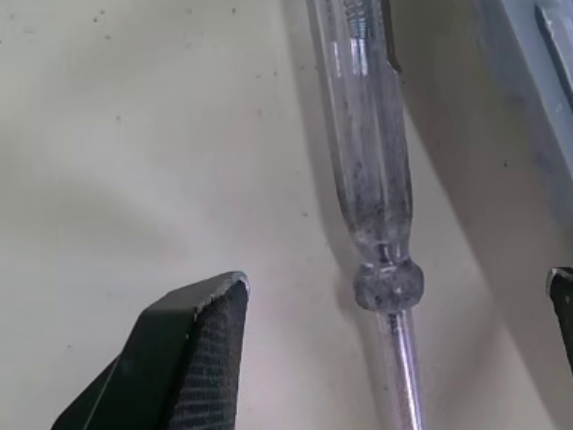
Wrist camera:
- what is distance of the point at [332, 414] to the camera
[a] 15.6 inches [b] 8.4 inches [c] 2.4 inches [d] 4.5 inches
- d
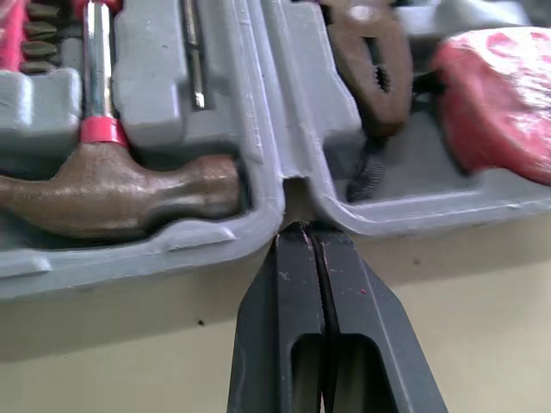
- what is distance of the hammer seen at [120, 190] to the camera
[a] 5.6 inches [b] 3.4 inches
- b
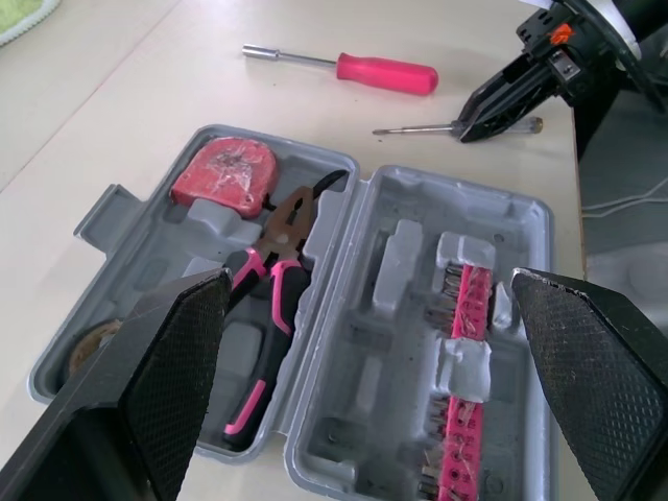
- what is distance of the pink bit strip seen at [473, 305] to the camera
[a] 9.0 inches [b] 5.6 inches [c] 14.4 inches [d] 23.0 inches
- a
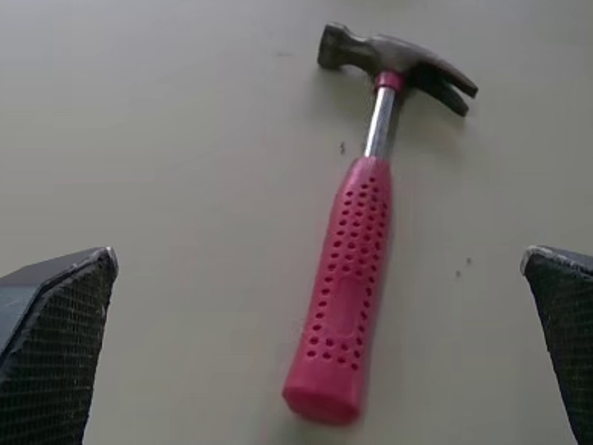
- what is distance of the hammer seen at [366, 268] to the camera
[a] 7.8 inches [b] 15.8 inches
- a
